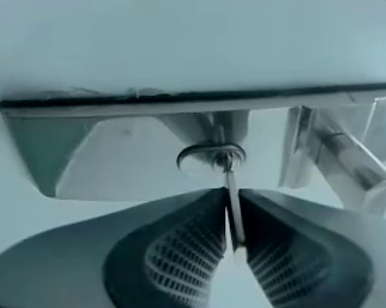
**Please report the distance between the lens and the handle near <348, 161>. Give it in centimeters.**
10.9

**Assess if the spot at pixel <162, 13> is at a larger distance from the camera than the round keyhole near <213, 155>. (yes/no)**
no

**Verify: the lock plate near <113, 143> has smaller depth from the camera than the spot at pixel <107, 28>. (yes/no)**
no

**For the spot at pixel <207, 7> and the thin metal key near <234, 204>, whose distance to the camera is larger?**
thin metal key near <234, 204>

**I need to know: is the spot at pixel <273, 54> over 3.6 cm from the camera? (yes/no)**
yes

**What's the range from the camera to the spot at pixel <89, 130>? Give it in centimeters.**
10.1

